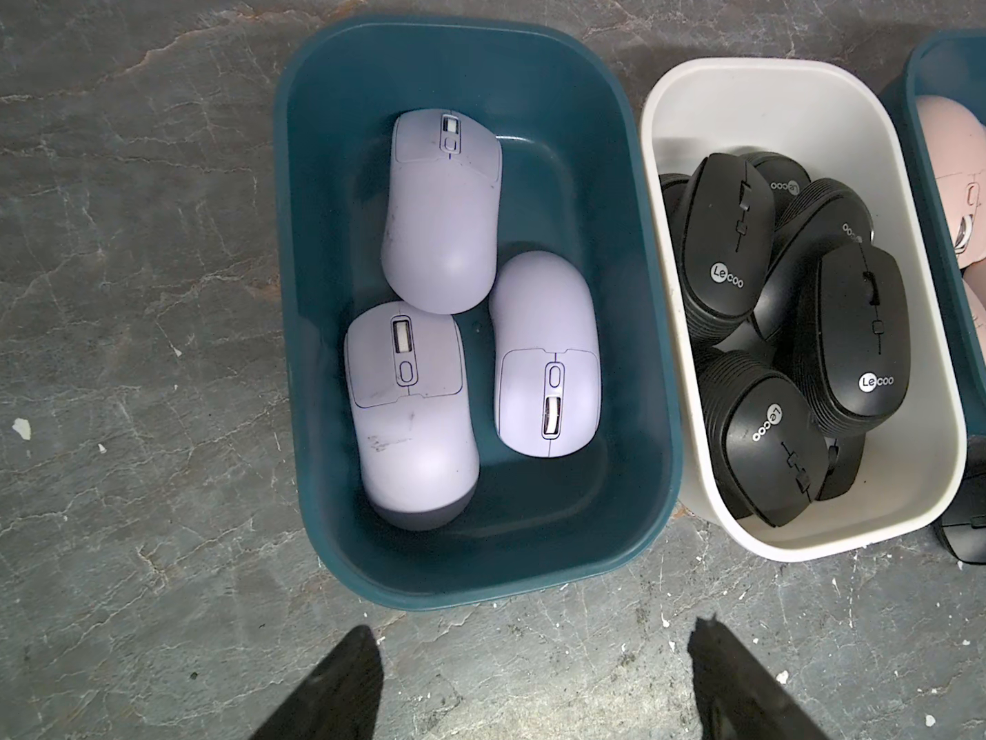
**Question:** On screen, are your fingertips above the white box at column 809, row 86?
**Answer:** no

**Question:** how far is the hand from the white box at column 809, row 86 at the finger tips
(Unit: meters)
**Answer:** 0.322 m

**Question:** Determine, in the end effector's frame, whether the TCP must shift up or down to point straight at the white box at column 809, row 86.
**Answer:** up

